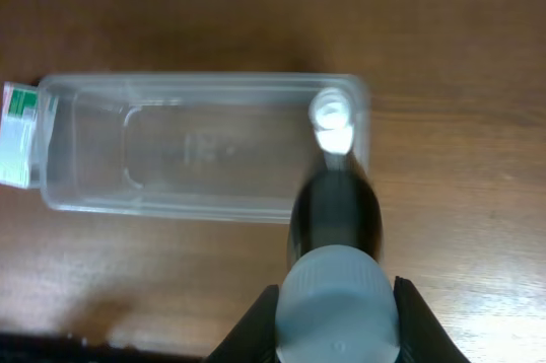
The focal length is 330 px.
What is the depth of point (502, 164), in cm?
37.3
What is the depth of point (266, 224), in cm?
40.6
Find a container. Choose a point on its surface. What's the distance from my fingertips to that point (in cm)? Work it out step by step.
Where the fingertips would meet: pixel (320, 302), depth ~ 9.5 cm
Container: pixel (166, 145), depth ~ 41.1 cm
Forward = object depth - fingertip depth = 41.1 - 9.5 = 31.6 cm
Right of the fingertips ~ -19.3 cm
Down from the fingertips ~ -8.0 cm
Distance = sqrt(forward**2 + right**2 + down**2) = sqrt(31.6**2 + (-19.3)**2 + (-8.0)**2) = 37.9 cm
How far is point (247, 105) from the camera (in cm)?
39.8
